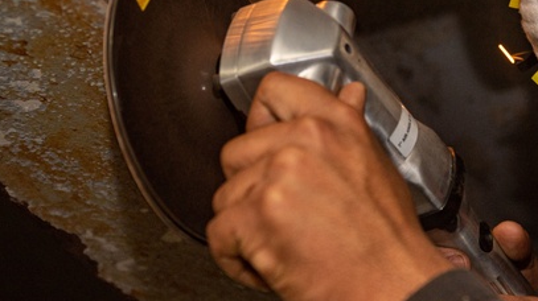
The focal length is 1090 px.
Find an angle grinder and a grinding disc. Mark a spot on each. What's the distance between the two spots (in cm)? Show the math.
Angle grinder: at (220, 74), depth ≈ 58.0 cm
Grinding disc: at (171, 78), depth ≈ 57.3 cm
Difference across the image ≈ 2.5 cm
Depth difference = 58.0 − 57.3 = 0.7 cm
Straight-line distance = √(difference across the image² + depth difference²) = √(2.5² + 0.7²) = 2.6 cm
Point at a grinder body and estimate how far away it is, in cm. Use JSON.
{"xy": [385, 116], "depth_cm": 59.5}
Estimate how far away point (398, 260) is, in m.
0.509
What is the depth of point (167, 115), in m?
0.566
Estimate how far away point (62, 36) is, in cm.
61.8
